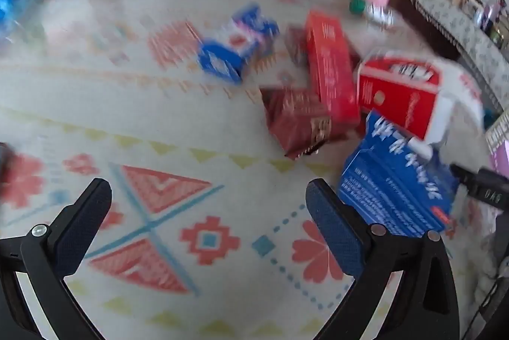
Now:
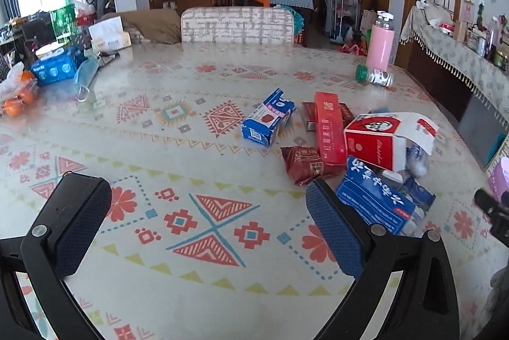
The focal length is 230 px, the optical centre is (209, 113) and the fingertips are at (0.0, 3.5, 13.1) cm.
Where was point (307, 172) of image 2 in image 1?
[306, 136]
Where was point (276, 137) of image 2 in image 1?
[250, 70]
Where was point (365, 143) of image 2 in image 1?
[391, 94]
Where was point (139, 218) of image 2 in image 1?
[43, 205]
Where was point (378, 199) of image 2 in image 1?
[409, 188]
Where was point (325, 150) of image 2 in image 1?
[328, 98]
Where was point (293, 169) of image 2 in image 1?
[280, 125]
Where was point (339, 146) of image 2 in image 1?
[348, 93]
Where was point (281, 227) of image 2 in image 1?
[259, 225]
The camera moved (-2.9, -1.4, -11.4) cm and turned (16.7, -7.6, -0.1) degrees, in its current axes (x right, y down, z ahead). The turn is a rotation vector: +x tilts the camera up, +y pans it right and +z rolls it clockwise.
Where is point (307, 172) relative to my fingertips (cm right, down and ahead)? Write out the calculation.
Same point in image 1: (306, 136)
Lens distortion: too large to triangulate
Depth ≈ 23.3 cm
Right of the camera ≈ 10.9 cm
Down from the camera ≈ 6.6 cm
Offset = (right, down, depth) - fingertips = (10.9, 6.6, 23.3) - (0.0, 3.5, 13.1) = (10.9, 3.1, 10.2) cm
Between the fingers? no
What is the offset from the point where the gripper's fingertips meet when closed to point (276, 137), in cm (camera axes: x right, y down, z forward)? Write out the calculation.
Same point in image 1: (250, 70)
Lens distortion: small
Corrected for the turn = (250, 70) rotated by (-16.7, 7.6, 0.1) degrees = (282, 138)
Shift in x = 282 - 276 = 6 px, too small to triangulate
Depth ≈ 34.5 cm
Right of the camera ≈ 10.3 cm
Down from the camera ≈ 3.8 cm
Offset = (right, down, depth) - fingertips = (10.3, 3.8, 34.5) - (0.0, 3.5, 13.1) = (10.3, 0.3, 21.4) cm
Between the fingers? no
